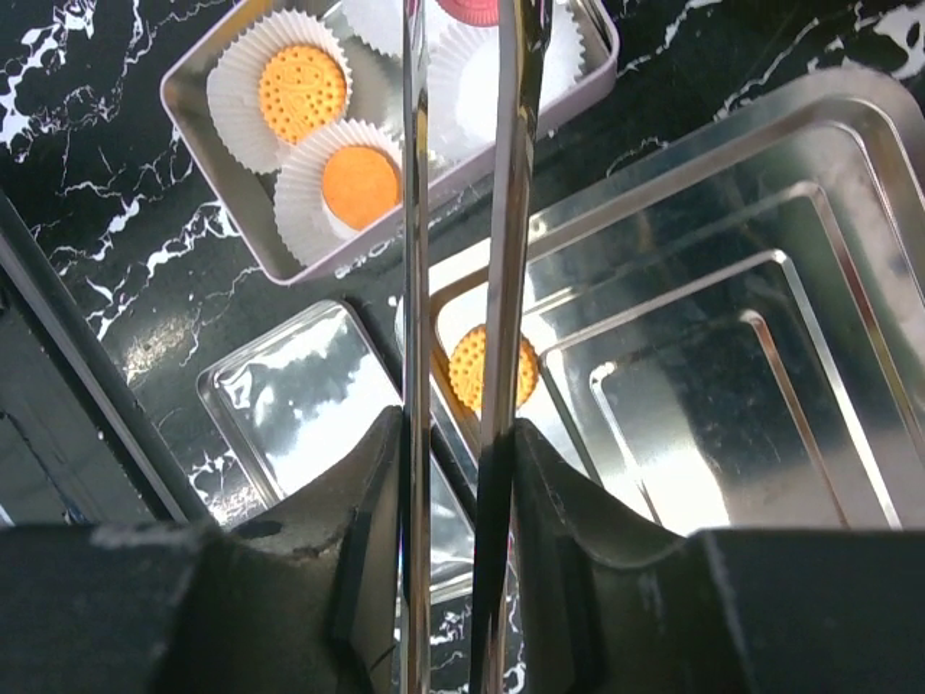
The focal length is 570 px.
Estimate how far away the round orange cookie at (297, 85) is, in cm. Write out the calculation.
Actual size ~ 4.1 cm
Edges: (278, 52), (321, 125)
Apparent size = sqrt((321 - 278)**2 + (125 - 52)**2) = 85 px
Distance = focal length * actual size / apparent size = 570 * 4.1 / 85 = 27.5 cm
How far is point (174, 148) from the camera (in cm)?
32.8
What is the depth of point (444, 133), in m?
0.263
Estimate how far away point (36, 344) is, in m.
0.384
